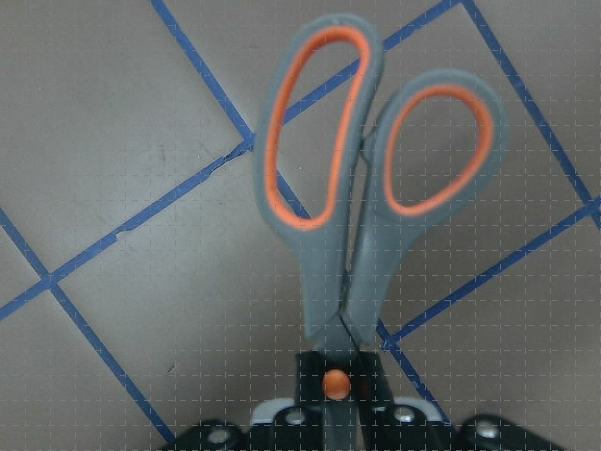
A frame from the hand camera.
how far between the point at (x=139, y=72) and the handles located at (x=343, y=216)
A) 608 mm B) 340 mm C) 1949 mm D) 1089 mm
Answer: B
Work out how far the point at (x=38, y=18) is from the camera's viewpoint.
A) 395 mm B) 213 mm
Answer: A
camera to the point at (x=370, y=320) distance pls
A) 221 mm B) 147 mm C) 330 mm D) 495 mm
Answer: B
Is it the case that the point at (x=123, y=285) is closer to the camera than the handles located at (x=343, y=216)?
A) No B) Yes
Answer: A
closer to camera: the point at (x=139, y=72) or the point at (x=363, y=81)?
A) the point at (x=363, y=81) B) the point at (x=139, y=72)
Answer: A
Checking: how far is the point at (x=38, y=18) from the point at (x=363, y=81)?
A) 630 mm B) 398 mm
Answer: B
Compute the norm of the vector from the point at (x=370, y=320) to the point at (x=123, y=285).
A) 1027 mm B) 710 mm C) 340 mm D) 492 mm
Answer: C
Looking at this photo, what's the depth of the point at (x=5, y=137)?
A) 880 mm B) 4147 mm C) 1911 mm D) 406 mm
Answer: D
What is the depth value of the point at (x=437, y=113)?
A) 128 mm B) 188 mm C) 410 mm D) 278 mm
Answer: C
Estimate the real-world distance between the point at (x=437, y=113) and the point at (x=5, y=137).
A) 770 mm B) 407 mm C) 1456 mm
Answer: B
